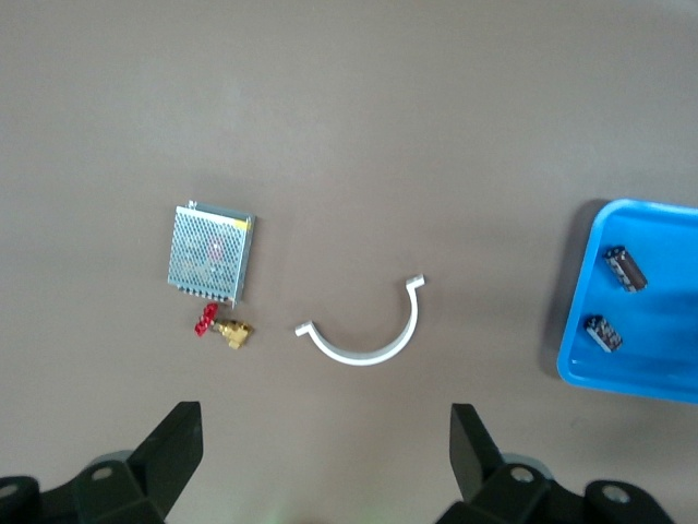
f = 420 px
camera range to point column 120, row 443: 27.3 inches.
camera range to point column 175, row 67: 22.2 inches.
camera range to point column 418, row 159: 22.5 inches.
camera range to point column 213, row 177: 23.3 inches.
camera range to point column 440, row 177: 22.6 inches.
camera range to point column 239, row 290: 23.8 inches.
